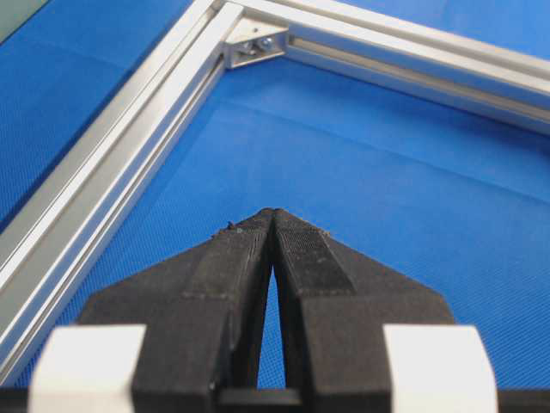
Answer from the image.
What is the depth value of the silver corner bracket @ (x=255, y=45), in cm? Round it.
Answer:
32 cm
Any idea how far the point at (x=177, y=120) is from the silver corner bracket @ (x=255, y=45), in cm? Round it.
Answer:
7 cm
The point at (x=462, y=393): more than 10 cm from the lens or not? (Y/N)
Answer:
N
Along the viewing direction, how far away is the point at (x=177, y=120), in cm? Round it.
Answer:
28 cm
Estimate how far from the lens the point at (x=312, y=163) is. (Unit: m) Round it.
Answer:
0.28 m
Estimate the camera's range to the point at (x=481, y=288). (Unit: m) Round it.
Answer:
0.24 m
